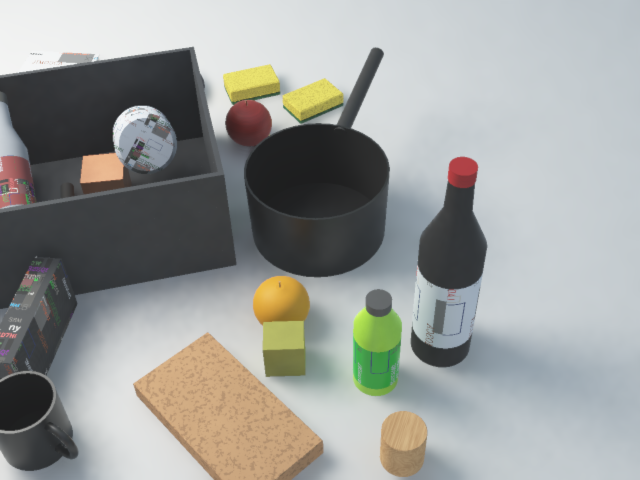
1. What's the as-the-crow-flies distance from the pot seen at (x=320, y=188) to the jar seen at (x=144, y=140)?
0.9 feet
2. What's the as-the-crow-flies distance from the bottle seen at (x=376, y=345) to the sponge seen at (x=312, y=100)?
1.9 feet
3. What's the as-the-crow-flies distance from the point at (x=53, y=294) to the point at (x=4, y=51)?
2.3 feet
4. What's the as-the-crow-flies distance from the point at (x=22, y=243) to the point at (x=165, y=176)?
1.0 feet
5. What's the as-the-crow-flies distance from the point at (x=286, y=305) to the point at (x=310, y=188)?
0.9 feet
